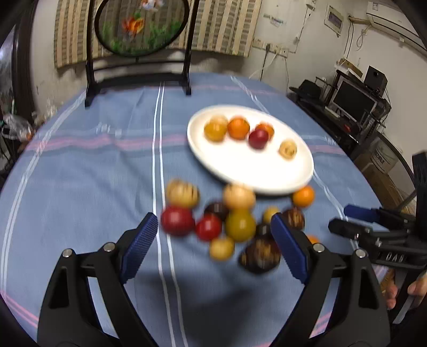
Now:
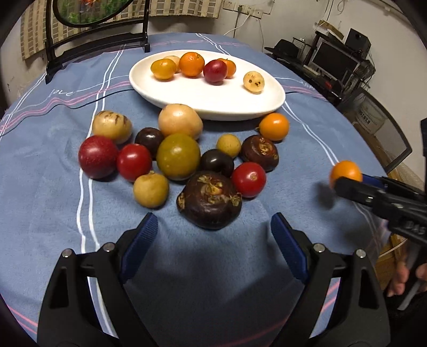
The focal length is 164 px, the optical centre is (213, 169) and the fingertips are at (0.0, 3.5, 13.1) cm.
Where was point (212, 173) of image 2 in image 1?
[264, 239]
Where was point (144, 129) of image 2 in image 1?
[214, 203]
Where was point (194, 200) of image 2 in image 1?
[254, 258]
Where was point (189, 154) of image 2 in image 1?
[250, 227]
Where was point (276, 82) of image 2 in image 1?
[307, 148]
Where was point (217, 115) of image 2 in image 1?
[264, 190]
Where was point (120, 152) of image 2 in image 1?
[198, 221]
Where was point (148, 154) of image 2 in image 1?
[219, 224]
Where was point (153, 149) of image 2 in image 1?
[221, 217]
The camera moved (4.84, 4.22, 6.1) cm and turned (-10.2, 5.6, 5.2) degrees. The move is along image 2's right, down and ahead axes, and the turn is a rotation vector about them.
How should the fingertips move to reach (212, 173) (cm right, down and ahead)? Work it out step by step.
In image 1: (264, 239)
Lens distortion: too large to triangulate
Depth by eye ≈ 13.0 cm
Right of the camera = (x - centre x) * depth / focal length = (212 - 213) * 13.0 / 164 = -0.1 cm
Down from the camera = (y - centre y) * depth / focal length = (173 - 169) * 13.0 / 164 = 0.3 cm
From the fingertips = (right, down, depth) - fingertips = (-0.1, 0.3, 13.0) - (0.0, 3.5, 13.1) = (-0.1, -3.2, -0.1) cm
Between the fingers? no
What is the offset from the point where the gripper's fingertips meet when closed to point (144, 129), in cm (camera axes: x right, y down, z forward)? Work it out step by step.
In image 1: (214, 203)
Lens distortion: too large to triangulate
Depth by eye ≈ 14.3 cm
Right of the camera ≈ -6.5 cm
Down from the camera ≈ -3.8 cm
From the fingertips = (right, down, depth) - fingertips = (-6.5, -3.8, 14.3) - (0.0, 3.5, 13.1) = (-6.5, -7.3, 1.2) cm
Between the fingers? no
